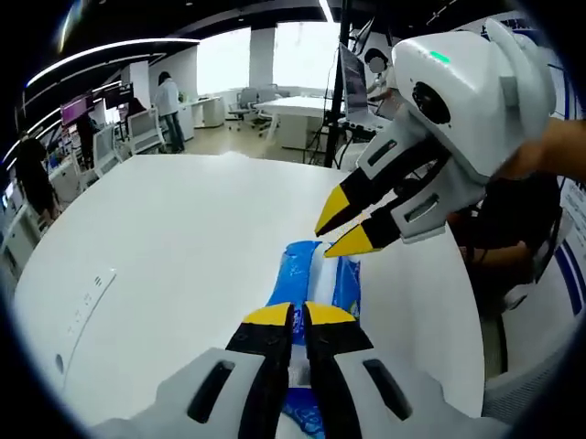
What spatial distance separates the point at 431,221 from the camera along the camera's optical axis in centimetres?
9.7

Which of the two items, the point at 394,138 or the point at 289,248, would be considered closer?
the point at 394,138

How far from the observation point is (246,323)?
0.076 meters

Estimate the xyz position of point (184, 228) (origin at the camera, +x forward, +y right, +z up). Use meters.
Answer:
(0.294, -0.199, -0.017)

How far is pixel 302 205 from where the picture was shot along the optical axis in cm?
35.6

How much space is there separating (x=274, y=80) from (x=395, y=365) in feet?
16.201

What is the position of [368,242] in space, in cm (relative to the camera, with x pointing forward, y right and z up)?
(12.8, 4.8, -1.7)

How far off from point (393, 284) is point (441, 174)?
18.6 cm

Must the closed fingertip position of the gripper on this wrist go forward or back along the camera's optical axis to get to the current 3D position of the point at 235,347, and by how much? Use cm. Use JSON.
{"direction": "back", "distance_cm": 6.6}

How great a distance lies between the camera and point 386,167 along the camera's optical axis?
0.401 ft

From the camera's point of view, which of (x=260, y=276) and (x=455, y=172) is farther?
(x=260, y=276)

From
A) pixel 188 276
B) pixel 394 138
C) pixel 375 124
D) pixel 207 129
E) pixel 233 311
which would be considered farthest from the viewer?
pixel 207 129

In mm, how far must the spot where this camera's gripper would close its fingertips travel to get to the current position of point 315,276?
49

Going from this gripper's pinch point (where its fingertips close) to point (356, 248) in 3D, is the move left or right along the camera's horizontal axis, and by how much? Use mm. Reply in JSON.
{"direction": "right", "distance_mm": 44}

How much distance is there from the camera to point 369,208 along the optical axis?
35.8 cm

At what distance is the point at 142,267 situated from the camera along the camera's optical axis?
0.720 feet

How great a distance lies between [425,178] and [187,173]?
1.733 ft

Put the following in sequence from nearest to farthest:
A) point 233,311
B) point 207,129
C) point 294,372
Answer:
1. point 294,372
2. point 233,311
3. point 207,129

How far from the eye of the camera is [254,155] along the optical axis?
2.548 meters

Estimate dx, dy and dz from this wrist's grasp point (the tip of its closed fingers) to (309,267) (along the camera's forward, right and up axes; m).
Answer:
(0.054, 0.012, 0.004)

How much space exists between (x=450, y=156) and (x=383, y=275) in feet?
0.649

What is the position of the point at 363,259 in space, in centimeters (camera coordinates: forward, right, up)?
(26.4, 9.2, -5.9)

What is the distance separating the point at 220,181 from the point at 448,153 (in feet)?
1.408

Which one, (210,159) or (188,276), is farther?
(210,159)

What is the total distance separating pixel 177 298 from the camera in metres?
0.195

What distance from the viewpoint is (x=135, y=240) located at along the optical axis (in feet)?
0.845

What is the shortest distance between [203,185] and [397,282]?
1.403ft
